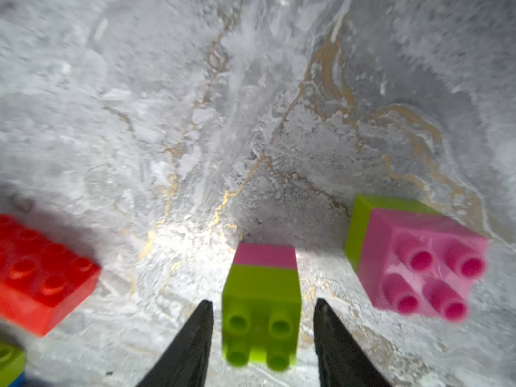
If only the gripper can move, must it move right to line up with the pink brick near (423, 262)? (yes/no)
yes
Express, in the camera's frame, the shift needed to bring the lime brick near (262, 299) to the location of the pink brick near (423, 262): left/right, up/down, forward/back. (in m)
right 0.056 metres, then up 0.015 metres, then back 0.007 metres
